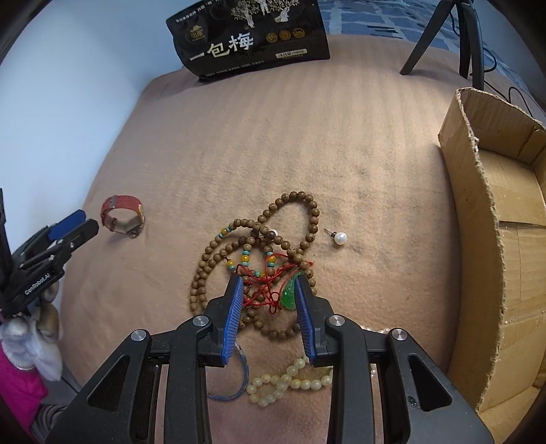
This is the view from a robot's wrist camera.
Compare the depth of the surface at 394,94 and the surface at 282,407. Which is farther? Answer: The surface at 394,94
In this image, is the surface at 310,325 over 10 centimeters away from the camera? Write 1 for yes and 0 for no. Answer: 0
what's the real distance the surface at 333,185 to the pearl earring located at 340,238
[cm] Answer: 4.6 centimeters
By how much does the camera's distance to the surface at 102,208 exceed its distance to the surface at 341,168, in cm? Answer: 2.5 centimeters
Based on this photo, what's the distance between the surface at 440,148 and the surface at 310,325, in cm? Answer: 19.1 centimeters
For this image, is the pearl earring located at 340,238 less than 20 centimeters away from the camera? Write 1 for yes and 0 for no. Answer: 1
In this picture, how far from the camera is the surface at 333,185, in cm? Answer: 16.0 centimeters
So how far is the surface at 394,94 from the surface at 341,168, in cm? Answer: 13.4 centimeters
